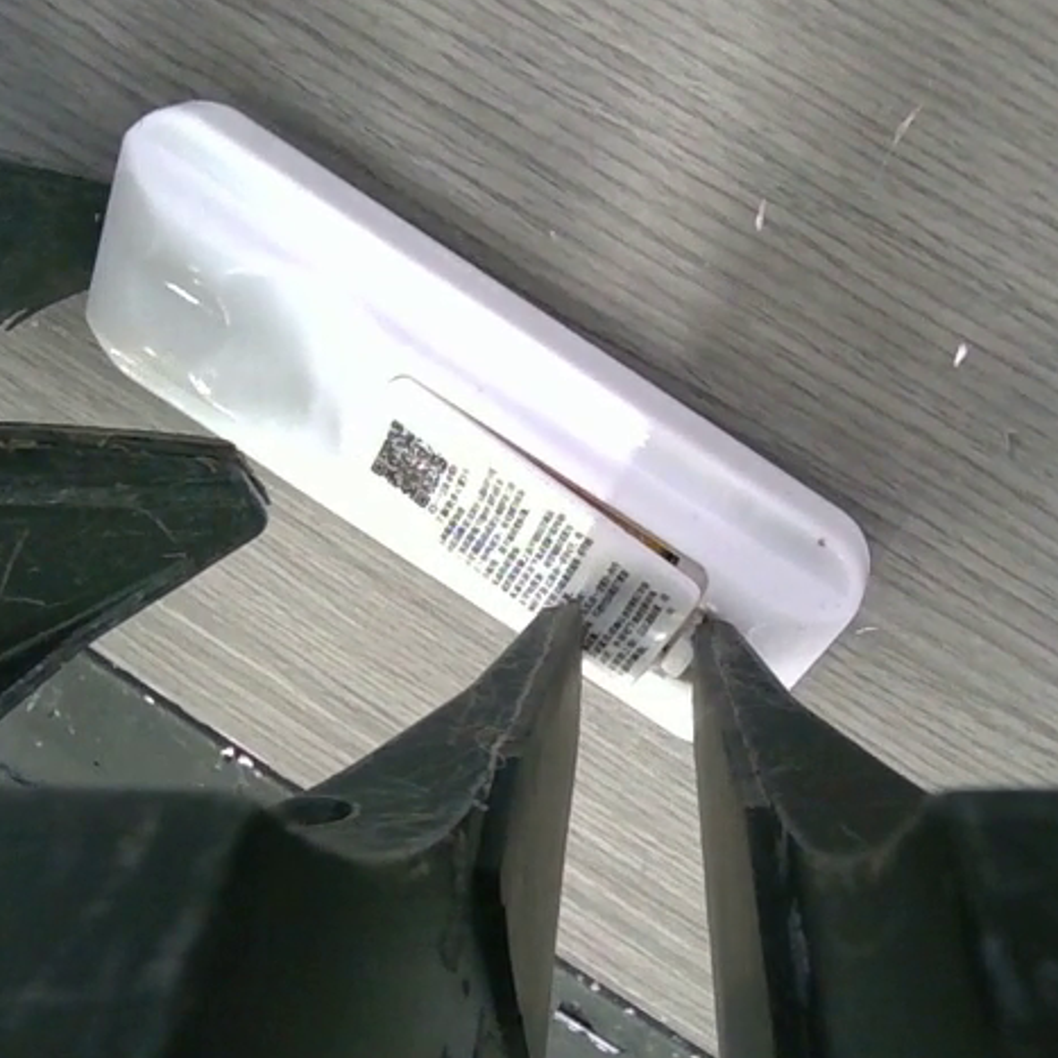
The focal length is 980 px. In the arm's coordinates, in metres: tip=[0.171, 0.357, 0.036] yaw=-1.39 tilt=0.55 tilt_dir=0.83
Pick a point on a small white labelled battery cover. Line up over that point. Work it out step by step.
Small white labelled battery cover: pixel (291, 316)
Spot straight below the gripper: (634, 639)
Error right in the image ≈ -0.057 m
Error up in the image ≈ 0.044 m
Image right, in the arm's axes = (cos(yaw), sin(yaw)) = (cos(-1.39), sin(-1.39)) = (0.180, -0.984)
Image up, in the arm's axes = (-sin(yaw), cos(yaw)) = (0.984, 0.180)
Move = error right × image right + error up × image up = -0.057 × (0.180, -0.984) + 0.044 × (0.984, 0.180) = (0.033, 0.064) m
Target = tip + move = (0.171, 0.357) + (0.033, 0.064) = (0.204, 0.421) m
Distance to move = √(0.033² + 0.064²) = 0.072 m
Lined up to begin with (within 0.02 m)? 0.072 ≥ 0.02, so no
